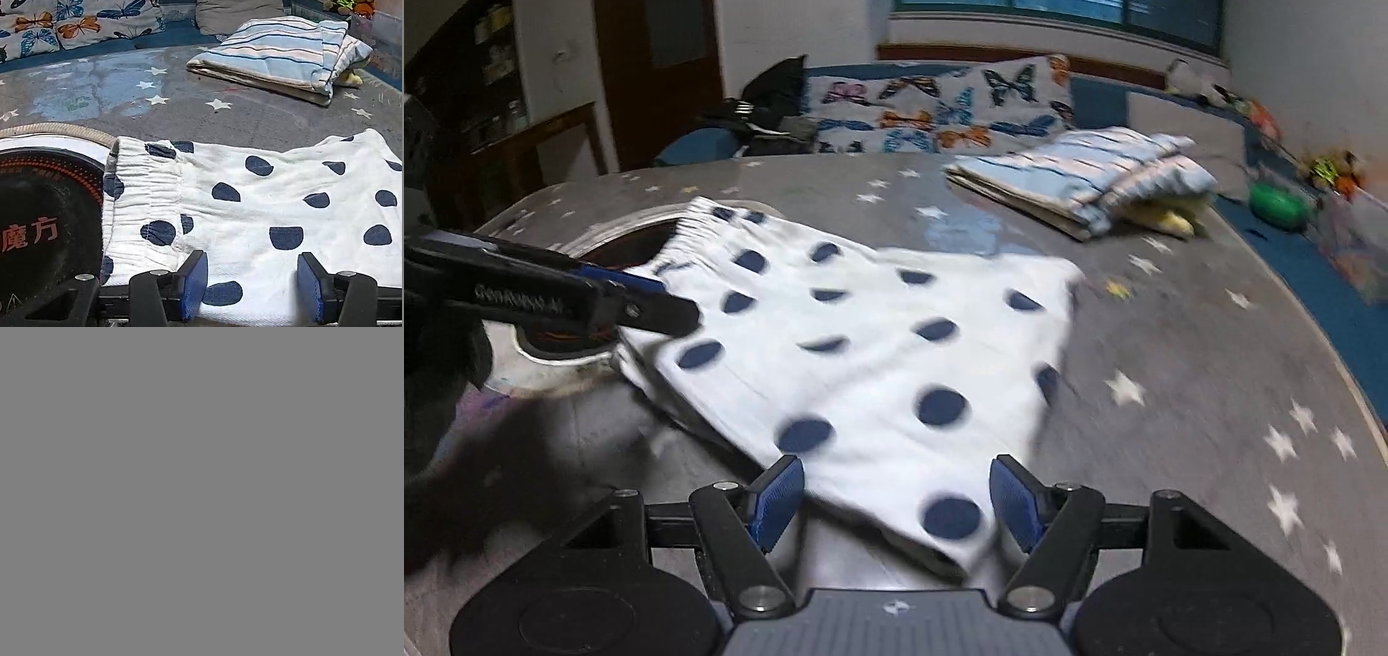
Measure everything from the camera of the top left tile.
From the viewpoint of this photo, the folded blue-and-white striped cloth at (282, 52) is 44.0 centimeters away.
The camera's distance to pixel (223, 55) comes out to 46.3 centimeters.
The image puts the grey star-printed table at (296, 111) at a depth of 39.0 centimeters.
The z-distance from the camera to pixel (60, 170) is 27.9 centimeters.
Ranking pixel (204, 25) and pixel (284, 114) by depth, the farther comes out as pixel (204, 25).
